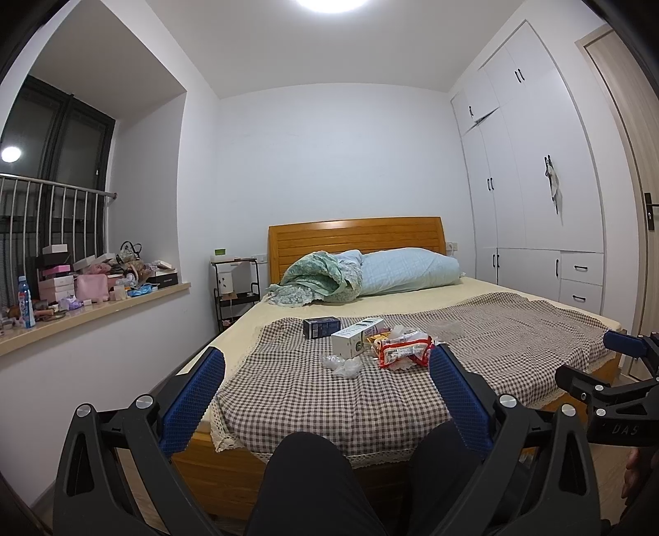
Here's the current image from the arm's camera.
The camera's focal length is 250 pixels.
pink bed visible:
0.
camera depth of the white carton @ (x=356, y=336):
0.74 metres.
closer: the dark blue box or pixel (x=301, y=67):
The dark blue box.
lens-to-pixel (x=412, y=231) distance:
2.38 metres.
black side rack position in the image:
(x=237, y=288)
